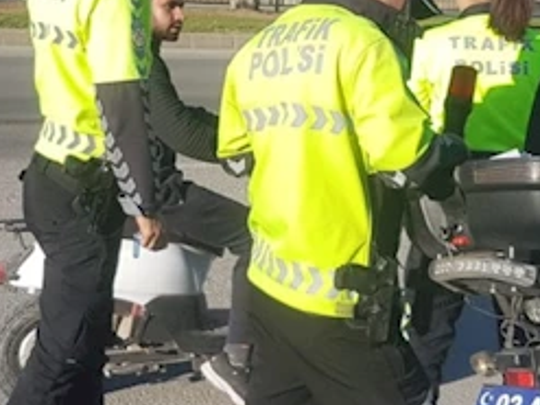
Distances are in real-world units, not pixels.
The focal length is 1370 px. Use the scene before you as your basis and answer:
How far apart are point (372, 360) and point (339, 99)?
61 centimetres

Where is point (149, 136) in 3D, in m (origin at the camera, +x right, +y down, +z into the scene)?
(-0.33, -0.18, 3.81)

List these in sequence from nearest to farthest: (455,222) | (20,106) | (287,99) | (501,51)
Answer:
(287,99), (455,222), (501,51), (20,106)

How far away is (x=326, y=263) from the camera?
3.16 metres

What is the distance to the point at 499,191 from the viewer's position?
10.9 ft

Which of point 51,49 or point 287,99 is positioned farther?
point 51,49

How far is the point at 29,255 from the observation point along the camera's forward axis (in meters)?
4.93

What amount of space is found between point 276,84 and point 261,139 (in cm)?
15

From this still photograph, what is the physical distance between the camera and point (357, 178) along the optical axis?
10.3 ft

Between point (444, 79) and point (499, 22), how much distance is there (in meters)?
0.28

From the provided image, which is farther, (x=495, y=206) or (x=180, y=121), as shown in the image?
(x=180, y=121)

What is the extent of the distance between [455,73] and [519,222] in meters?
0.40

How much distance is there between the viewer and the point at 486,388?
11.0ft

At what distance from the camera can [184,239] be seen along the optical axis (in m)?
4.77

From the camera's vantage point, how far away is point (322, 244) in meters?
3.15

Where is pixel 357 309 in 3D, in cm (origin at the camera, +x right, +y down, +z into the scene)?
(20, 24, 317)

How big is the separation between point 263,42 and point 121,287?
1.78m

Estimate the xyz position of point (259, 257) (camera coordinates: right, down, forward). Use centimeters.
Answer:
(-3, 13, 331)

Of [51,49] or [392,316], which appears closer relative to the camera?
[392,316]

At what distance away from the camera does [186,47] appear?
1930cm

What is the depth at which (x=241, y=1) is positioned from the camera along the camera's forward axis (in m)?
25.1

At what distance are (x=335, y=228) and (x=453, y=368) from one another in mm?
2713

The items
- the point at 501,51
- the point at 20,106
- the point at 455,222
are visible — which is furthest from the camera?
the point at 20,106
